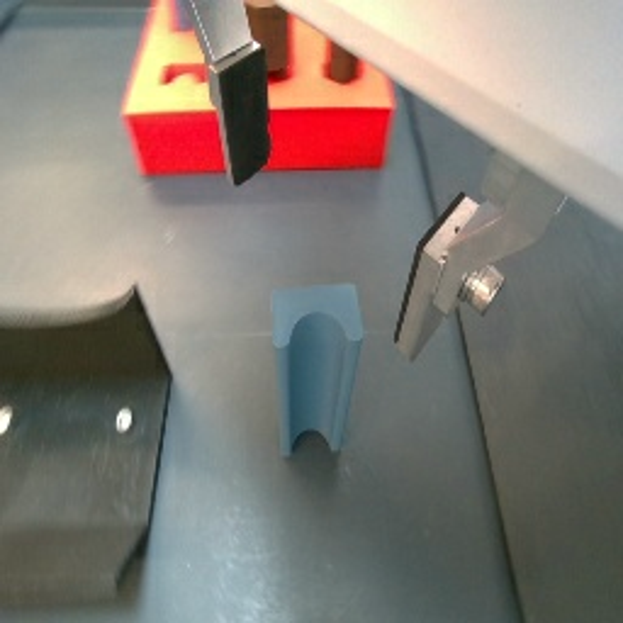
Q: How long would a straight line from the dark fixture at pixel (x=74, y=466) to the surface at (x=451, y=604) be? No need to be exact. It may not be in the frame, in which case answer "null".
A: Approximately 23 cm
